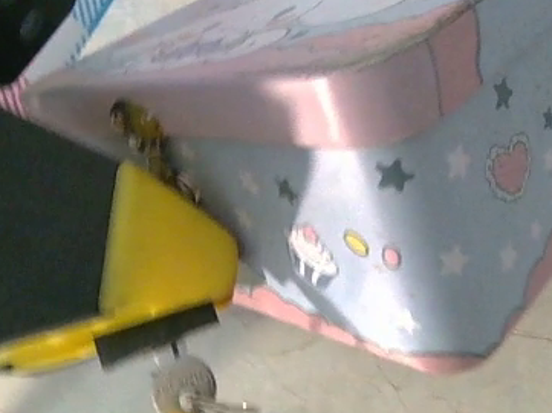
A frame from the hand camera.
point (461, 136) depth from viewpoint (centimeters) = 11.3
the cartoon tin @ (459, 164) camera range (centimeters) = 11.4
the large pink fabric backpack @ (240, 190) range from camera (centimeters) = Large pink fabric backpack not found
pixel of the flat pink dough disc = Not found
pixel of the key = (191, 393)
